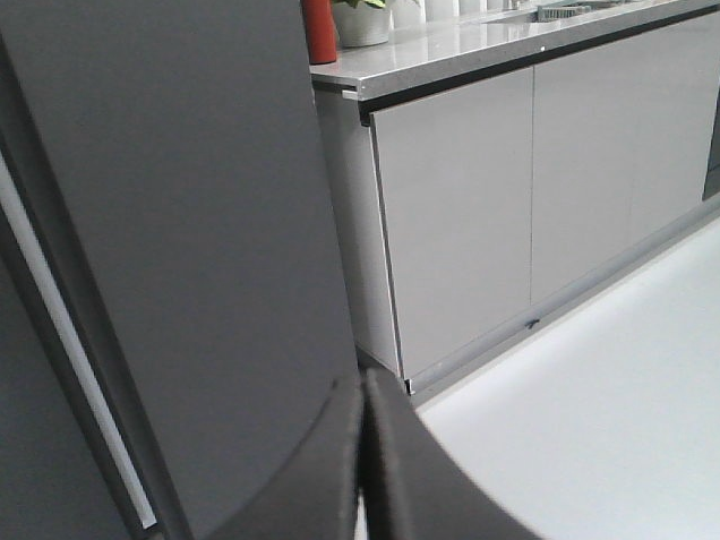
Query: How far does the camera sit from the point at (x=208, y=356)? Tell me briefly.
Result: The point at (x=208, y=356) is at a depth of 86.8 centimeters.
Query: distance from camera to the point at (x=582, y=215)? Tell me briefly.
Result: The camera sees the point at (x=582, y=215) at a depth of 156.3 centimeters.
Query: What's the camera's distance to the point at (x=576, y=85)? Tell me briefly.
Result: The distance from the camera to the point at (x=576, y=85) is 138.1 centimeters.
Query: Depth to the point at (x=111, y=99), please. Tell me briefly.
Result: The point at (x=111, y=99) is at a depth of 67.3 centimeters.
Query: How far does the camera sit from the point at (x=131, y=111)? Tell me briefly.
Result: The distance between the lens and the point at (x=131, y=111) is 69.2 centimeters.
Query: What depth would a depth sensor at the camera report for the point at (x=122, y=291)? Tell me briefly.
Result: Relative to the camera, the point at (x=122, y=291) sits at a depth of 75.5 centimeters.
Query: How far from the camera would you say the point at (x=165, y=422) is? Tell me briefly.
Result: The point at (x=165, y=422) sits 85.8 centimeters from the camera.
